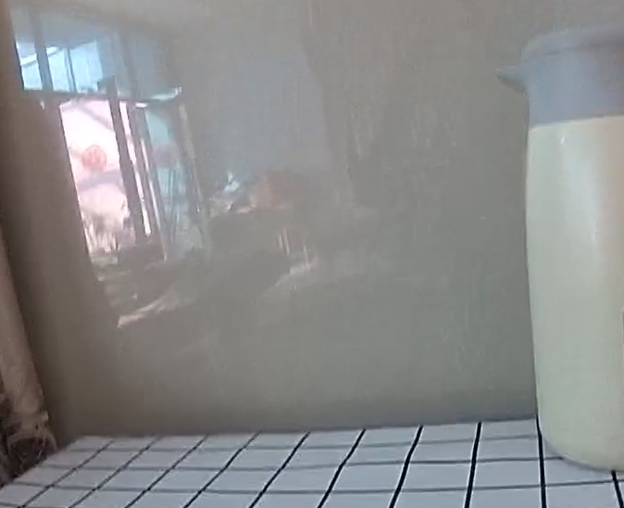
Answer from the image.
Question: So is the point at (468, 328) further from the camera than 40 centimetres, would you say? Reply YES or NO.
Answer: YES

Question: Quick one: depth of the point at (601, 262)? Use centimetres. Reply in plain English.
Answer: Along the camera's viewing axis, the point at (601, 262) is 37.9 centimetres out.

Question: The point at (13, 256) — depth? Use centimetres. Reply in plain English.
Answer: Looking through the camera, the point at (13, 256) is about 66.6 centimetres away.

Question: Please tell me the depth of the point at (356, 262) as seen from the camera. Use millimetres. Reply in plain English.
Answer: The point at (356, 262) has a depth from the camera of 565 millimetres.

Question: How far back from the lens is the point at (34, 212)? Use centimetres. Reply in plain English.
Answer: The depth of the point at (34, 212) is 65.2 centimetres.

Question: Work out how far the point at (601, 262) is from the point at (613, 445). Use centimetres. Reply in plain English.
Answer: Measured point to point, the point at (601, 262) and the point at (613, 445) are 10.9 centimetres apart.

